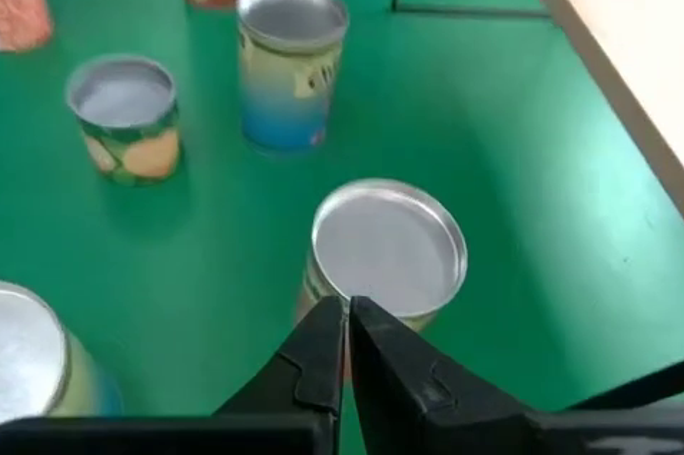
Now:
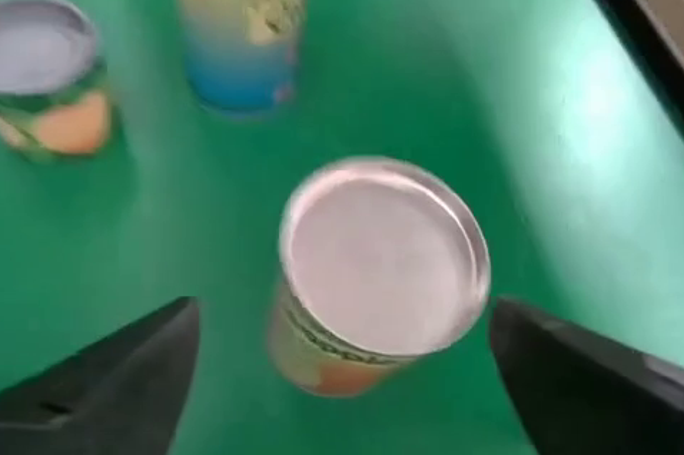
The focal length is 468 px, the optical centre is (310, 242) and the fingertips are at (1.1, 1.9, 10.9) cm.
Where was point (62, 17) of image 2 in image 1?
[153, 75]
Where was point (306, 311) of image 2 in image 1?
[328, 283]
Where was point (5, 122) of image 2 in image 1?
[104, 149]
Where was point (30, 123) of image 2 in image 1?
[122, 151]
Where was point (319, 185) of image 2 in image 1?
[341, 197]
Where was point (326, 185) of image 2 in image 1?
[347, 197]
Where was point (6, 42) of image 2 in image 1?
[111, 90]
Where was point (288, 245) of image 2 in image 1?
[317, 235]
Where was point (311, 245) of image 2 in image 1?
[333, 237]
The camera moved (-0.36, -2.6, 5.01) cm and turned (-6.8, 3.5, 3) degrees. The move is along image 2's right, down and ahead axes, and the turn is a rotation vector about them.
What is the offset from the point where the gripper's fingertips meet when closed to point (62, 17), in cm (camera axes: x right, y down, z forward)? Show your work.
Match in image 1: (153, 75)
Lens distortion: small
Corrected for the turn = (153, 75) rotated by (6.8, -3.5, -3) degrees = (101, 14)
Disparity in x = 101 - 62 = 39 px
Pixels from centre = 101 - 310 = -209 px
Depth = (focal length · move right - pixels from centre · move ahead) / disparity = (468 · (-0.36) - (-209) · 5.01) / 39 = (-168.48 - (-1047.09)) / 39 = 878.61 / 39 = 22.5 cm
Right of the camera ≈ -12.0 cm
Down from the camera ≈ -11.0 cm
From the fingertips = (right, down, depth) - fingertips = (-12.0, -11.0, 22.5) - (1.1, 1.9, 10.9) = (-13.1, -12.9, 11.6) cm
Is that point where the fingertips would close? no
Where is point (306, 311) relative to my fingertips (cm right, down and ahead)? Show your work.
Match in image 1: (328, 283)
Lens distortion: small
Corrected for the turn = (328, 283) rotated by (6.8, -3.5, -3) degrees = (300, 227)
Disparity in y = 227 - 311 = -84 px
Pixels from centre = 227 - 242 = -15 px
Depth = (focal length · move down - pixels from centre · move ahead) / disparity = (468 · (-2.6) - (-15) · 5.01) / (-84) = (-1216.8 - (-75.15)) / (-84) = -1141.65 / (-84) = 13.6 cm
Right of the camera = (x - centre x) · depth / focal length = (306 - 310) · 13.6 / 468 = -0.1 cm
Down from the camera = (y - centre y) · depth / focal length = (311 - 242) · 13.6 / 468 = 2.0 cm
From the fingertips = (right, down, depth) - fingertips = (-0.1, 2.0, 13.6) - (1.1, 1.9, 10.9) = (-1.2, 0.1, 2.7) cm
Is that point where the fingertips would close? no
